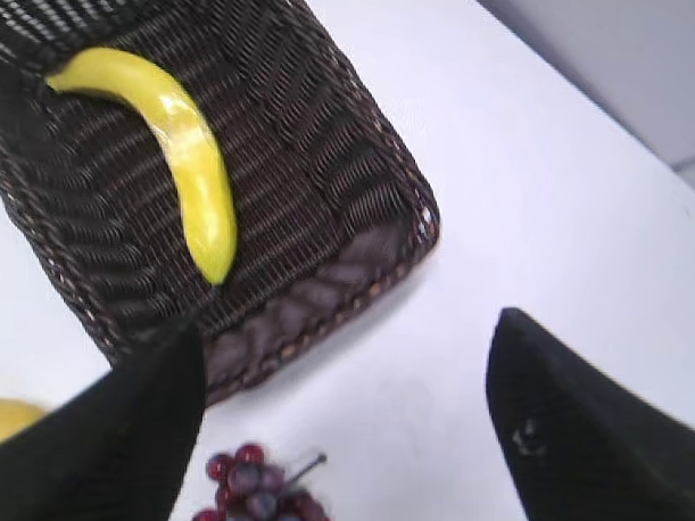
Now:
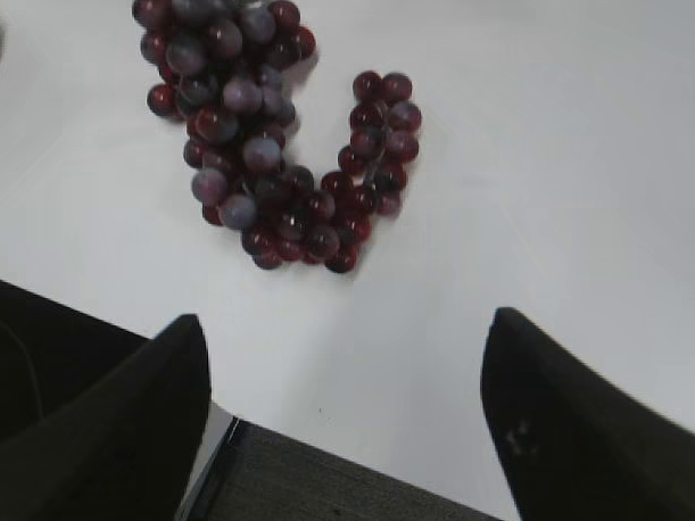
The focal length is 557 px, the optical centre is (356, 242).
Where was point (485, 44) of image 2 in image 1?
out of view
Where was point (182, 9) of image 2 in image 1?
out of view
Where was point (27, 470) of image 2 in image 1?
on the gripper
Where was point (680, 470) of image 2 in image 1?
on the gripper
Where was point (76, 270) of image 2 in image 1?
out of view
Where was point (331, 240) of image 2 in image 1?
out of view
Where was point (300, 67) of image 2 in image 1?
out of view
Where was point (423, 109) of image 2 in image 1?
out of view
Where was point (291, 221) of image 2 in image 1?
out of view
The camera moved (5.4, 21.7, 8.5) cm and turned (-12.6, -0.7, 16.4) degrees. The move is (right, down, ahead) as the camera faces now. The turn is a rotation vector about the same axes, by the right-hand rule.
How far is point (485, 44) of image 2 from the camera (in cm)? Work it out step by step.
Same point in image 1: out of view, so can't triangulate
Depth by eye ≈ 28.9 cm
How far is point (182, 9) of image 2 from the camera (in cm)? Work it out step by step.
Same point in image 1: out of view, so can't triangulate
Depth by eye ≈ 20.7 cm
